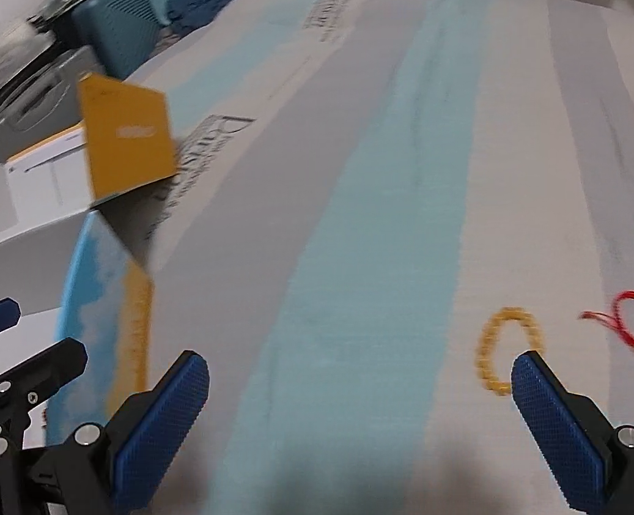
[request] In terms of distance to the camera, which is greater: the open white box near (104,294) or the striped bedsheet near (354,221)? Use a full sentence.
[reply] Measured from the camera, the farther of the open white box near (104,294) and the striped bedsheet near (354,221) is the striped bedsheet.
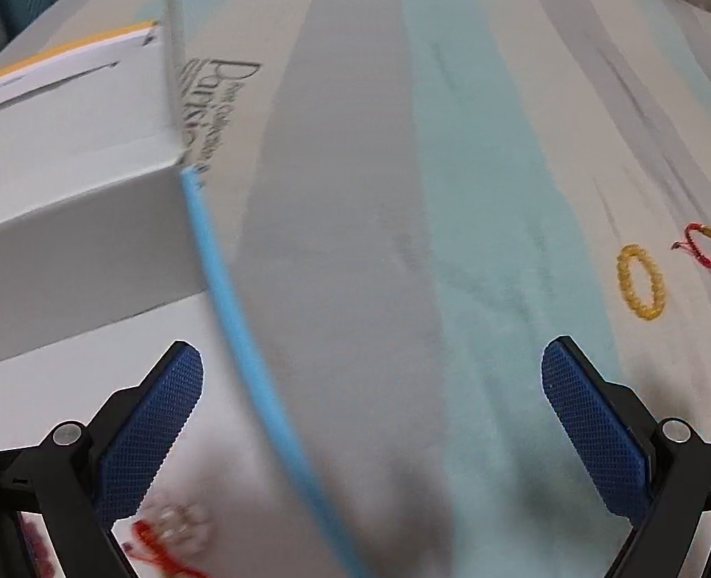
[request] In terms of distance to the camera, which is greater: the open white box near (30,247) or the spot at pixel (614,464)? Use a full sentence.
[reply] Measured from the camera, the farther of the open white box near (30,247) and the spot at pixel (614,464) is the open white box near (30,247).
